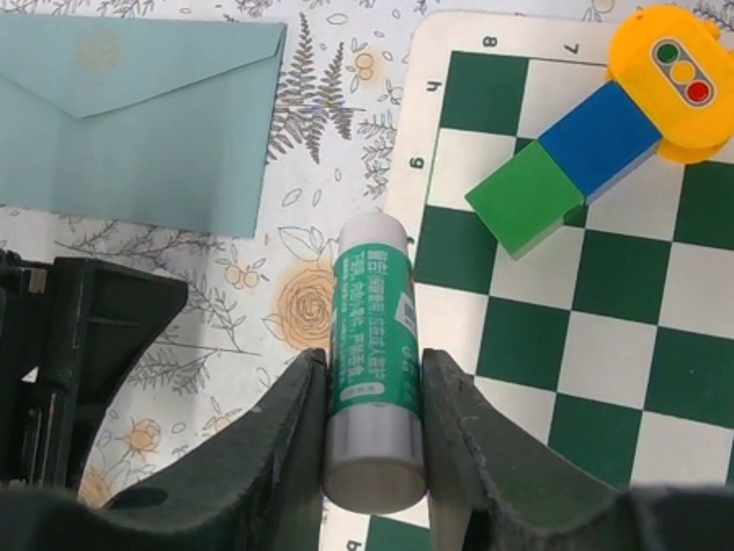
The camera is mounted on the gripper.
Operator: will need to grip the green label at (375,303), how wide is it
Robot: It measures about 1.8 cm.
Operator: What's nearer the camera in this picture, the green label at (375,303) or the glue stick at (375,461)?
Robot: The glue stick, by the look of it.
